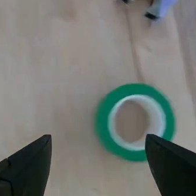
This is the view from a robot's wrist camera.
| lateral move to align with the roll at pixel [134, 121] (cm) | right 4 |
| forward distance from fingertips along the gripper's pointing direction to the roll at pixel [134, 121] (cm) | 6 |
